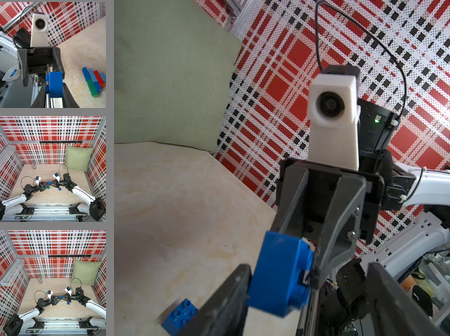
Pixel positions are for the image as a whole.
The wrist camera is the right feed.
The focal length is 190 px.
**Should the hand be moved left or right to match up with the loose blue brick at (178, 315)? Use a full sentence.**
To line up with the loose blue brick at (178, 315), the gripper must shift left.

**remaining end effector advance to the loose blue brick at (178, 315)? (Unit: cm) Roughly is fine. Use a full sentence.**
The fingertips would come level with the loose blue brick at (178, 315) after a forward move of 8 centimeters.

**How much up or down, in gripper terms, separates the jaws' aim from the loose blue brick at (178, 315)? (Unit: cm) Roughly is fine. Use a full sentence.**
On the wrist cam picture, the loose blue brick at (178, 315) is away from where the fingers aim, vertically, by 19 centimeters down.

